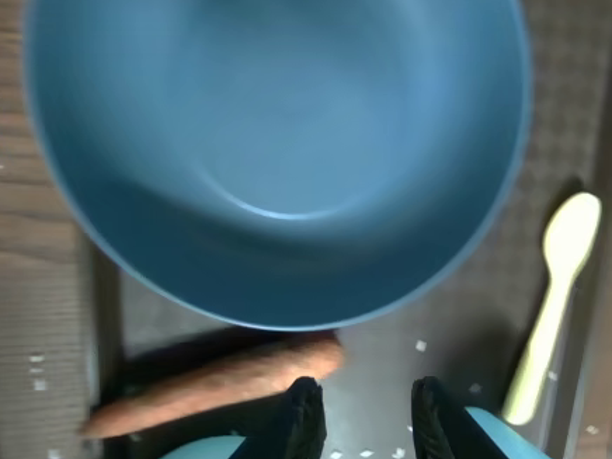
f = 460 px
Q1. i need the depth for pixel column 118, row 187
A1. The photo places pixel column 118, row 187 at a depth of 205 mm.

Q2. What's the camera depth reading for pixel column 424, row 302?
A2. The estimated depth of pixel column 424, row 302 from the camera is 267 mm.

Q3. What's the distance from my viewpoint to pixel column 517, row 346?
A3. Relative to the camera, pixel column 517, row 346 sits at a depth of 285 mm.

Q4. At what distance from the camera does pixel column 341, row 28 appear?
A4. From the lens, pixel column 341, row 28 is about 228 mm away.

